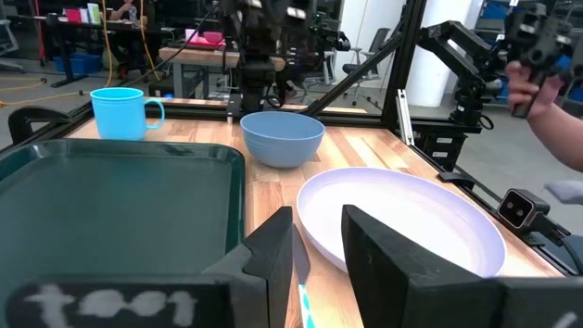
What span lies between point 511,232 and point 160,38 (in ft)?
12.62

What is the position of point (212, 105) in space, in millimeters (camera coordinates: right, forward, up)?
(-212, 811, 158)

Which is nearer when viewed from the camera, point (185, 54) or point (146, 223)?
point (146, 223)

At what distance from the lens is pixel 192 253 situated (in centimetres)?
32.7

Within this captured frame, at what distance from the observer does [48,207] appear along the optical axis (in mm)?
371

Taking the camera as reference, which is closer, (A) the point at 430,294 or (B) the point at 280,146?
(A) the point at 430,294

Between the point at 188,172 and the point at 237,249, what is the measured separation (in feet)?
1.46

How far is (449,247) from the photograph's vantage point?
386mm

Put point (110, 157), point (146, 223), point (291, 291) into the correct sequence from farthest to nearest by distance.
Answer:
point (110, 157)
point (146, 223)
point (291, 291)

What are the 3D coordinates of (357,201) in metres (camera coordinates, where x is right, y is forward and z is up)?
(0.099, 0.450, -0.056)

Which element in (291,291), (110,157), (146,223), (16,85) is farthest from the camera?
(16,85)

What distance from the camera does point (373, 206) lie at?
1.470 feet

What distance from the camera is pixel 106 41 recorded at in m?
3.47

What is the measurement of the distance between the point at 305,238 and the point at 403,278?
12.54 inches

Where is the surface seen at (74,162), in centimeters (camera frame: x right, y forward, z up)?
(-34.6, 47.6, 0.2)

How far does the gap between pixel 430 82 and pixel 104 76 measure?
411.3 cm

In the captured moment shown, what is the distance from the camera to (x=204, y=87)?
2.58m

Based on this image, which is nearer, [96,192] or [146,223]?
[146,223]

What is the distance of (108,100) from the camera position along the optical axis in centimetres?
51.7

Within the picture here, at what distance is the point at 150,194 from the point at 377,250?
0.41m

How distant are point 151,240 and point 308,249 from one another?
17.9cm

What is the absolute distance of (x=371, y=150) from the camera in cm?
66.9

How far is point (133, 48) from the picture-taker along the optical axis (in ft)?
11.69
